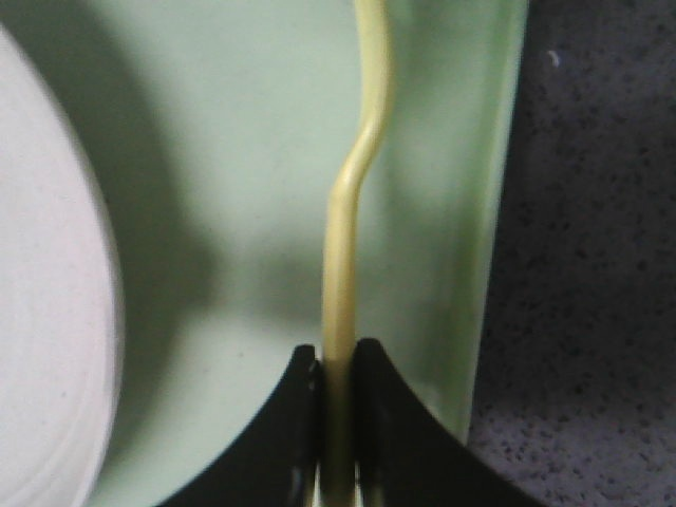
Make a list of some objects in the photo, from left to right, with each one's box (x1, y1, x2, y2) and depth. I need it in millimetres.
1. white plate: [0, 25, 119, 507], 144 mm
2. green cutting board: [0, 0, 527, 507], 135 mm

